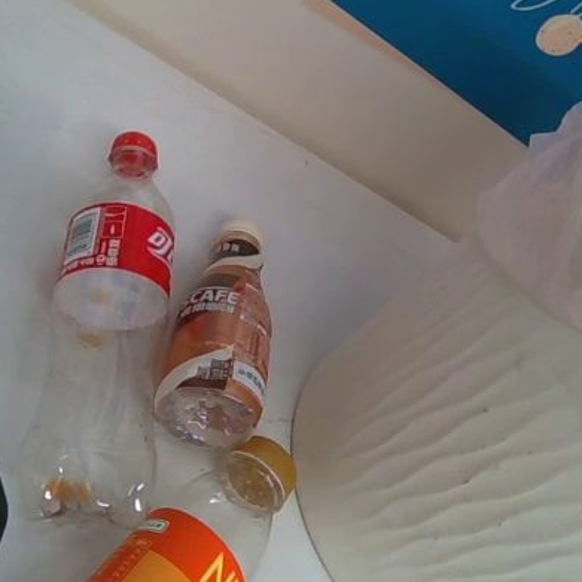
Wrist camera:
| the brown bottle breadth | 0.054 meters |
